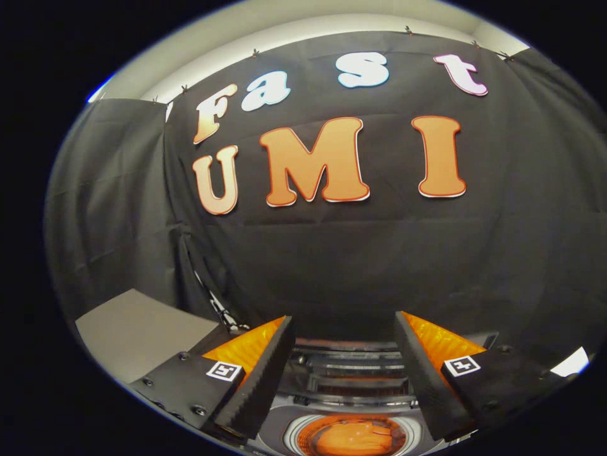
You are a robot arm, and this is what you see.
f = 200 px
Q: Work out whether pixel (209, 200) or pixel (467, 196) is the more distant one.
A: pixel (209, 200)
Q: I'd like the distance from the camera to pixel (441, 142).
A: about 493 mm
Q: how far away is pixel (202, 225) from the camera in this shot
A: about 995 mm
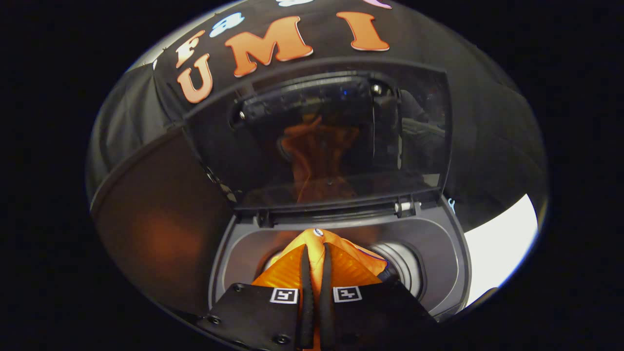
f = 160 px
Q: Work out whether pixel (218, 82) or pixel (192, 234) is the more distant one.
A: pixel (218, 82)
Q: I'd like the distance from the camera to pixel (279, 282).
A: about 72 mm
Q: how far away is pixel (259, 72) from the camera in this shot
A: about 508 mm
